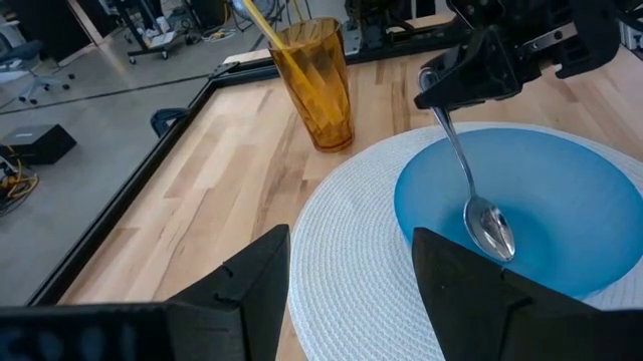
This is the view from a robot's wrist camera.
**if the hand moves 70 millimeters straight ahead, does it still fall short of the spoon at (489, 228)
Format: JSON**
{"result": true}

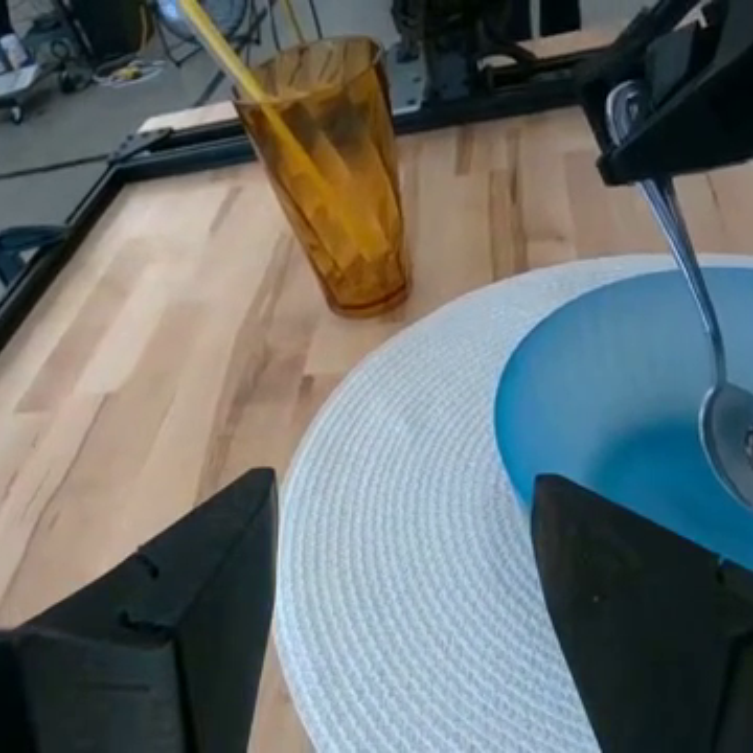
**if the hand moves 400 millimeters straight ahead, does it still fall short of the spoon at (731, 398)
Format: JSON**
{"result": false}

